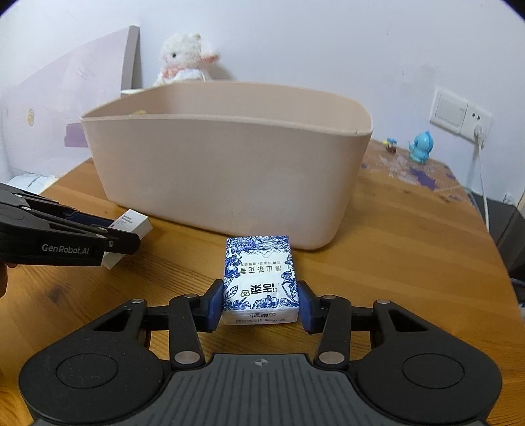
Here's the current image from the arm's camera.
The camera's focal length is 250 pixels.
Tell me the width of the small box at <259, 275> in the real world. (Unit: m) No need to be exact.
Answer: 0.04 m
Which of the small box at <259, 275> or the beige plastic bin at <226, 157> is the shorter distance from the camera?
Answer: the small box
